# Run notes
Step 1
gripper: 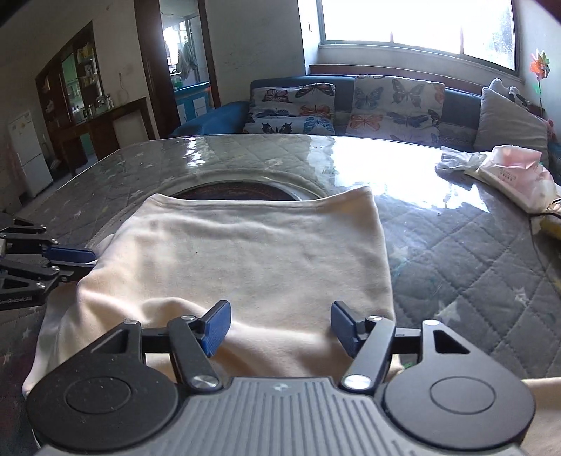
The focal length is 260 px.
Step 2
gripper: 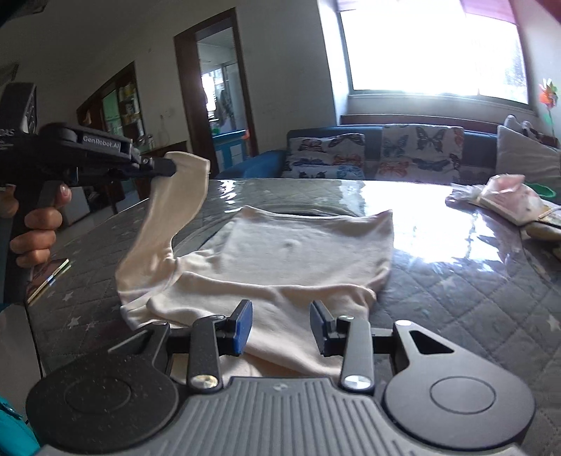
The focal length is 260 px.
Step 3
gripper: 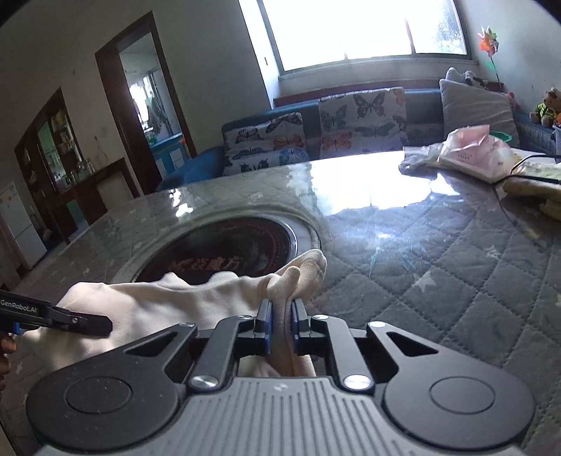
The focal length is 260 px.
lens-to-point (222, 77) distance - 178.1 centimetres
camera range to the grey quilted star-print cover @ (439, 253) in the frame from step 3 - 22.0 centimetres
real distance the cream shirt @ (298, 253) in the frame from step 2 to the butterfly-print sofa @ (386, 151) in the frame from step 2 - 164.1 centimetres
